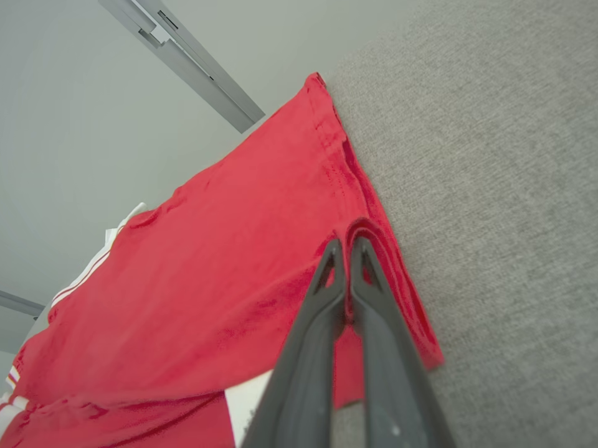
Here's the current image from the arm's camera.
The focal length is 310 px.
Operator: Find the distance between pixel <422, 224> and the camera. Measure in millimeters.
Robot: 124 millimeters
Operator: Estimate depth: pixel <108, 45>. Measure in millimeters.
Robot: 561 millimeters
Operator: Is pixel <166, 330> further away from the camera than pixel <445, 157>?
Robot: yes
Operator: From where the camera sits, does pixel <573, 175> lie nearer than pixel <182, 168>?
Robot: yes
